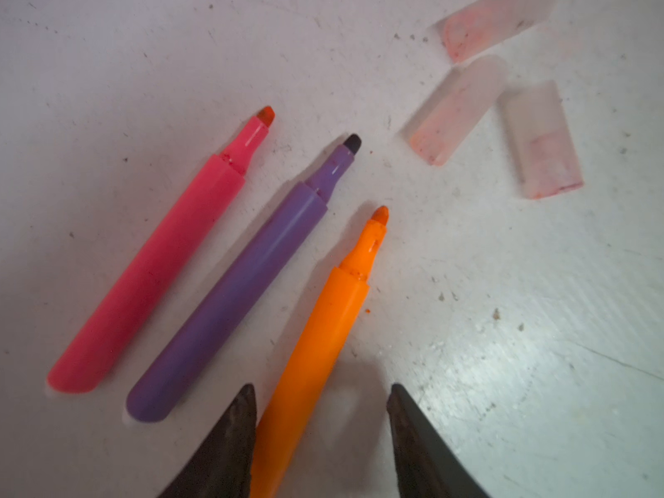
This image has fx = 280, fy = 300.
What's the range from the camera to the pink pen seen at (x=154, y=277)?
Approx. 9.8 cm.
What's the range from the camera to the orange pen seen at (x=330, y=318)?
Approx. 9.3 cm.
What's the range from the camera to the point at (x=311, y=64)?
Approx. 11.2 cm.
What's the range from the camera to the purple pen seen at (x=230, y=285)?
Approx. 9.6 cm.
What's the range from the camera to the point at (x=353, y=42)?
Approx. 11.2 cm.
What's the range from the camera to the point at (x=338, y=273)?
Approx. 9.4 cm.
